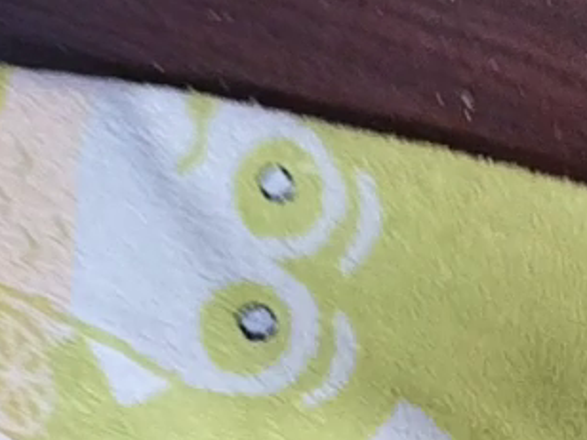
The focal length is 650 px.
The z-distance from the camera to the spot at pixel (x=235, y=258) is 6.5 inches.
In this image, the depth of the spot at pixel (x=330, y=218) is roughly 6.3 inches.
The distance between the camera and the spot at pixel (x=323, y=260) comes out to 6.3 inches.
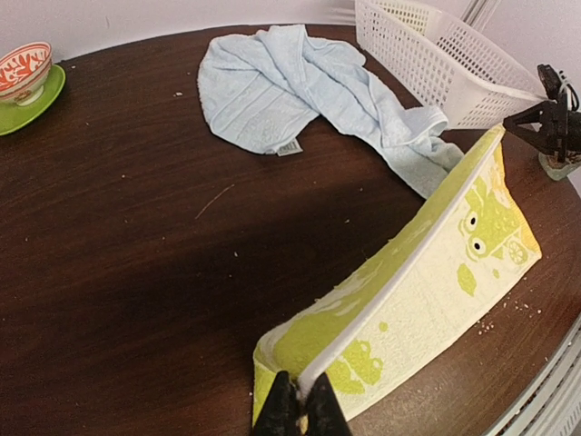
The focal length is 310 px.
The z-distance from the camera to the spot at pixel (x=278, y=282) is 10.9 inches.
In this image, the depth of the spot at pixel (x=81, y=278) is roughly 9.2 inches.
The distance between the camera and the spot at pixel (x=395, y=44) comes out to 15.4 inches.
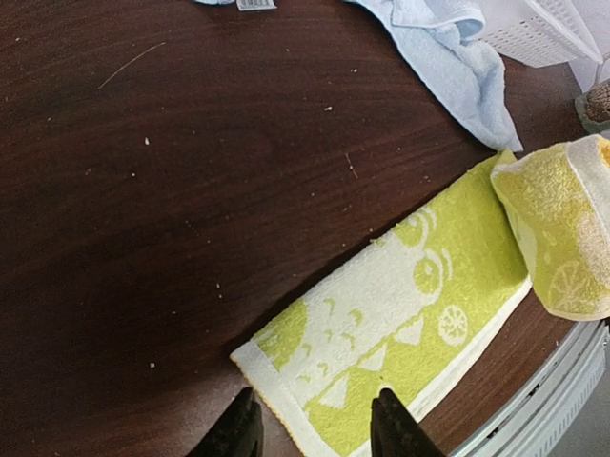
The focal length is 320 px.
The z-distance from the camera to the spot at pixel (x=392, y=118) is 9.0 inches.
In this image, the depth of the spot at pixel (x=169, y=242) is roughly 6.4 inches.
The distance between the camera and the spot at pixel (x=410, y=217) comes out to 8.4 inches.
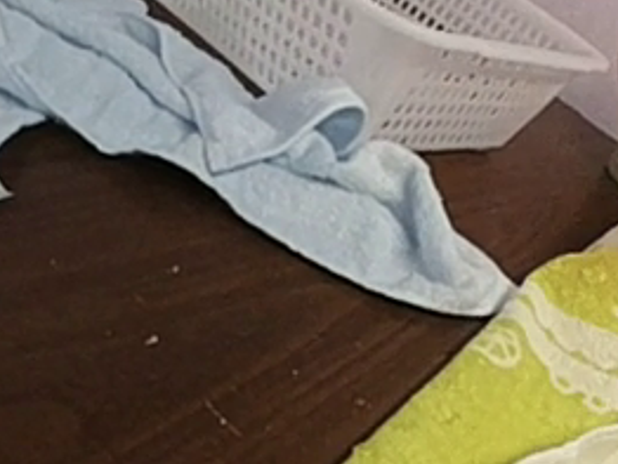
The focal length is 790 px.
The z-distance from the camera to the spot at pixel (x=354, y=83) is 17.2 inches.
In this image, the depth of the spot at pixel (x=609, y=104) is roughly 32.8 inches.
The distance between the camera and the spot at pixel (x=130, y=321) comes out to 12.2 inches.
